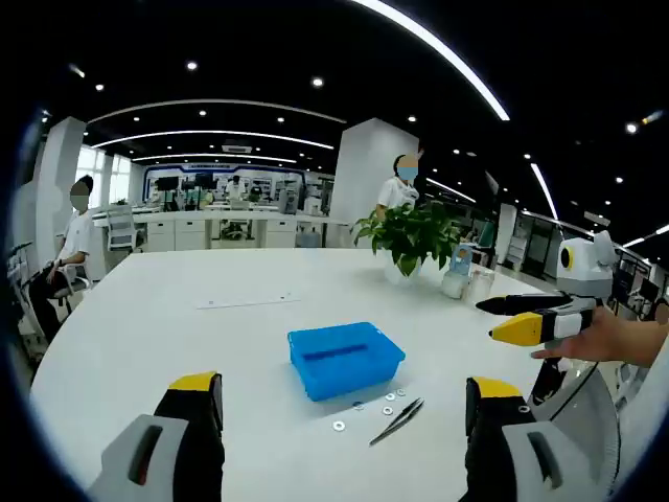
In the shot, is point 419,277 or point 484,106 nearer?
point 419,277

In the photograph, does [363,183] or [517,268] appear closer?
[363,183]

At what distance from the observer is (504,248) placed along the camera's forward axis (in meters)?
5.167

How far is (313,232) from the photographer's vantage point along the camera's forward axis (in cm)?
399.0

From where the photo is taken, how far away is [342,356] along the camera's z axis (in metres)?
0.389

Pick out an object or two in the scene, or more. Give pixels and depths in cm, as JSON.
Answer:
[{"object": "white column", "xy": [356, 167], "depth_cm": 303.2}]

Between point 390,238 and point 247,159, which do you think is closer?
point 390,238

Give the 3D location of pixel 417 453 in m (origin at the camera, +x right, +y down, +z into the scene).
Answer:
(0.093, 0.238, 0.201)

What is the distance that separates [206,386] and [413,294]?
0.745 metres

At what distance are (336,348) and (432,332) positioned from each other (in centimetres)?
26.6

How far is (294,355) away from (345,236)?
311.6 centimetres

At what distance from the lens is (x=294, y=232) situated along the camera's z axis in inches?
108.85

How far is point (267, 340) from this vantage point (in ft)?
1.311

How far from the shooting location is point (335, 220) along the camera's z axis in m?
3.239

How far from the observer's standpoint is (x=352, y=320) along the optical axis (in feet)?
1.742

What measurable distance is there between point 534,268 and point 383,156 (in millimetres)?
5078

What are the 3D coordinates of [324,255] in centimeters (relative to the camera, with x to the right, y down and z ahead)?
(-10.7, -7.0, 107.7)

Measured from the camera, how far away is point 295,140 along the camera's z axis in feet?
13.893
